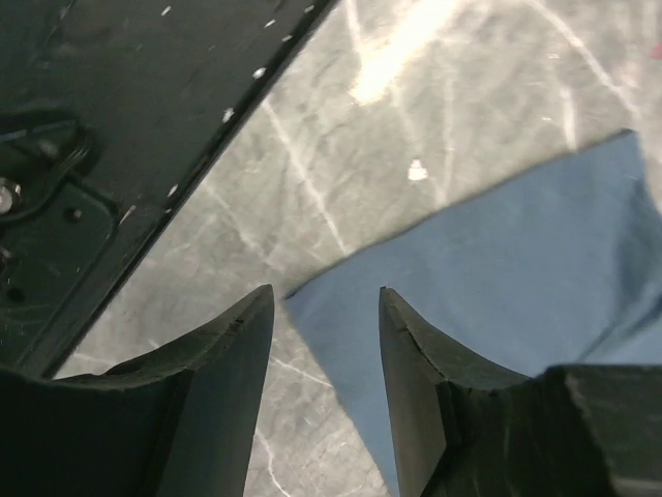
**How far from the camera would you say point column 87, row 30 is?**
The camera is 13.9 centimeters from point column 87, row 30.

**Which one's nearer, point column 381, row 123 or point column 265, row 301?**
Point column 265, row 301 is nearer the lens.

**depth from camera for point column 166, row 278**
Its depth is about 17.9 centimeters.

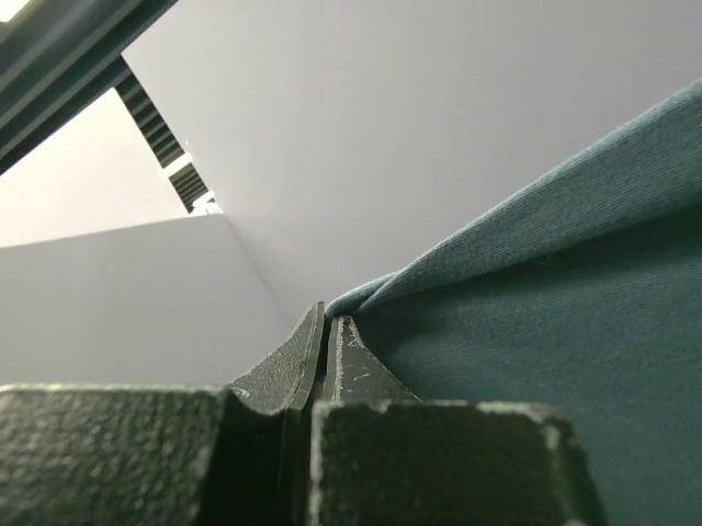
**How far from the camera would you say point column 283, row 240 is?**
The camera is 76.2 centimeters from point column 283, row 240.

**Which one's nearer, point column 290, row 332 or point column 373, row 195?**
Point column 373, row 195 is nearer the lens.

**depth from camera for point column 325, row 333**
Its depth is about 11.8 centimeters.

